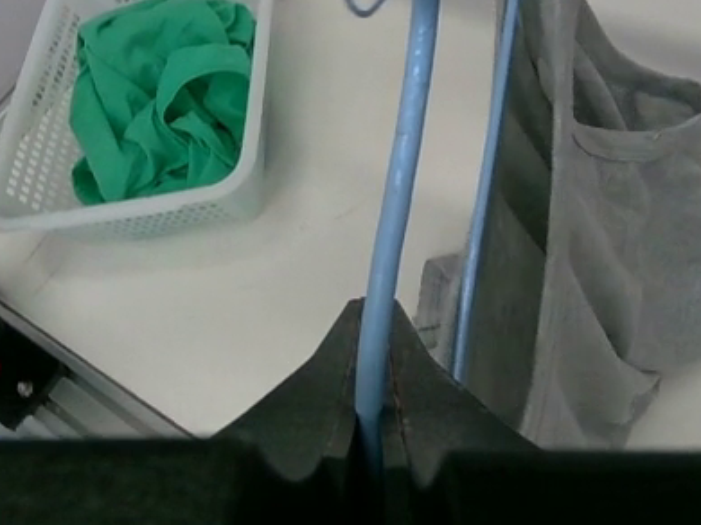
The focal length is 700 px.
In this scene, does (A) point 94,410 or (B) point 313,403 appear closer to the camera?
(B) point 313,403

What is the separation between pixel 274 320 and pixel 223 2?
35.9 cm

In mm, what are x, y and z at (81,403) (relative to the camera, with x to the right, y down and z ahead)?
(-235, 123, 629)

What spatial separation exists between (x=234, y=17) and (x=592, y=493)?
0.73 metres

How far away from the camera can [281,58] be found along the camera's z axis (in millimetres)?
765

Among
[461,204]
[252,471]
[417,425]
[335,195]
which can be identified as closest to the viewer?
[252,471]

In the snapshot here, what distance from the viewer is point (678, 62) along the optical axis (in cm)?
62.0

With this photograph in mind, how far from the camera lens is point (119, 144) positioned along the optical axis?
0.64 metres

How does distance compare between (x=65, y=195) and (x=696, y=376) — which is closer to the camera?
(x=696, y=376)

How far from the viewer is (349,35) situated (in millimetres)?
754

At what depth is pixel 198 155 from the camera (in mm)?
652

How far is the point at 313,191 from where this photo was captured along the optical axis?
66.7cm

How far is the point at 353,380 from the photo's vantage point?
0.323ft

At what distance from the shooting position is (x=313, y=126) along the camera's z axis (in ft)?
2.31

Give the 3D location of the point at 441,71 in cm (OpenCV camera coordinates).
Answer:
(9.1, -19.2, 69.3)

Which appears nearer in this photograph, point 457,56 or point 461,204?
point 461,204

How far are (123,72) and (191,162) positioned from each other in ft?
0.33

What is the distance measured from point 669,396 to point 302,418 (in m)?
0.48

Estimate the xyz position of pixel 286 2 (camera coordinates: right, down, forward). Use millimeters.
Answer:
(-74, -303, 807)

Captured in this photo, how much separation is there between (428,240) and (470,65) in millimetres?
200

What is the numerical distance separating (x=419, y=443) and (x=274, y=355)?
53.2 centimetres

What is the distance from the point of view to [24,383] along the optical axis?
63.7 cm

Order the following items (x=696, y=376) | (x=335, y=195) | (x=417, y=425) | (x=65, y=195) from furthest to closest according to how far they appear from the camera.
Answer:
(x=65, y=195) → (x=335, y=195) → (x=696, y=376) → (x=417, y=425)
